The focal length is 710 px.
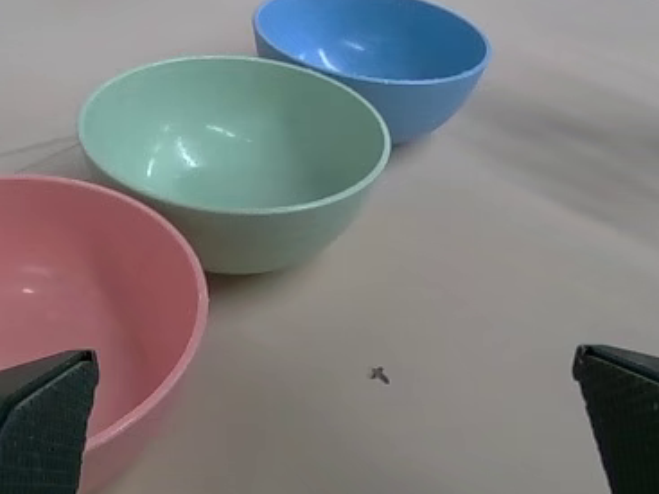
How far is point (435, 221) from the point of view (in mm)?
363

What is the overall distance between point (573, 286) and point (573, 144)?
0.472ft

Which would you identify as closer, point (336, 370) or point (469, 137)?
point (336, 370)

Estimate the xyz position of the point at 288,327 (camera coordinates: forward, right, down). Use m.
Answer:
(0.287, -0.017, 0.033)

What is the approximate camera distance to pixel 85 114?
11.76 inches

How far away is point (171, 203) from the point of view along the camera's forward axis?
0.25 meters

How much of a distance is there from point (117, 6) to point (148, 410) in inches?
17.25

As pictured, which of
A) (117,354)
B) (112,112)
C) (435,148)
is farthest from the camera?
(435,148)

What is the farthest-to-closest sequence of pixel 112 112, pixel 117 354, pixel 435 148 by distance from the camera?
pixel 435 148, pixel 112 112, pixel 117 354

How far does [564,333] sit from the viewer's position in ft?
1.02

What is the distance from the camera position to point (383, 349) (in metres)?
0.28

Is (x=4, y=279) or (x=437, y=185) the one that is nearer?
(x=4, y=279)

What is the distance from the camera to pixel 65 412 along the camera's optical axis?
8.6 centimetres

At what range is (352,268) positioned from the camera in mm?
325

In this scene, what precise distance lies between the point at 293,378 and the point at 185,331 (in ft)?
0.19

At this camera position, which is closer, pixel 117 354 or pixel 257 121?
pixel 117 354

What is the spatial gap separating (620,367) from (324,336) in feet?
0.65

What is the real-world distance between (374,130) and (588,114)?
0.23 metres

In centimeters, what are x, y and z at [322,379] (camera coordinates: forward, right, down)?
(26.7, -0.3, 5.1)

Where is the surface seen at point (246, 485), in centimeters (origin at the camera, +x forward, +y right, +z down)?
(22.6, -2.7, 7.9)

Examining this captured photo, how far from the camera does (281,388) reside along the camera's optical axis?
0.26 meters

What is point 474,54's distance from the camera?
0.41 metres

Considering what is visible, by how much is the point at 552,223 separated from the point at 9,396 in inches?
13.33
